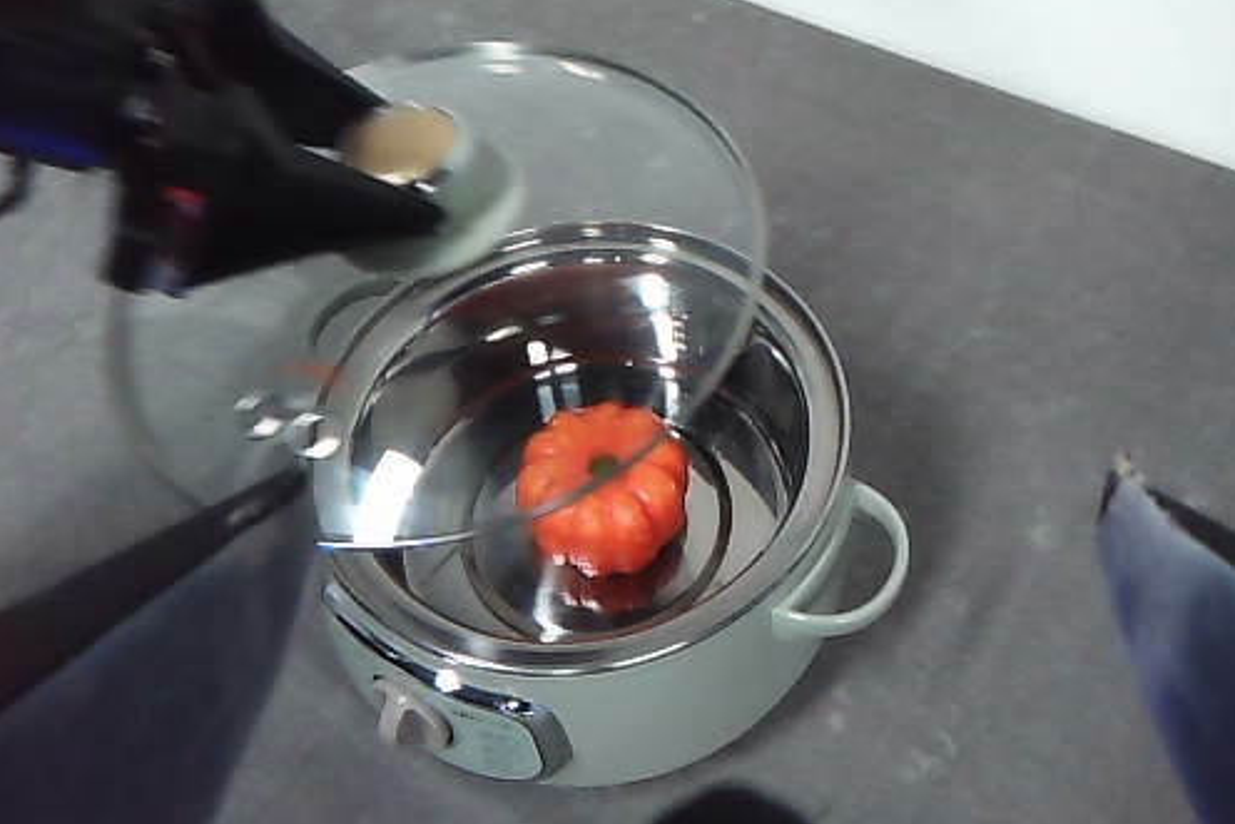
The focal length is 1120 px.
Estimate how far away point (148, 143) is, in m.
0.340
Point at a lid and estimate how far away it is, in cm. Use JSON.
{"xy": [319, 362], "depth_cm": 52.2}
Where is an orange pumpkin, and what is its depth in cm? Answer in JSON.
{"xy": [611, 529], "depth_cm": 51.0}
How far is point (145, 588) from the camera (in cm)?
9.6
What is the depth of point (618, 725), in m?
0.445
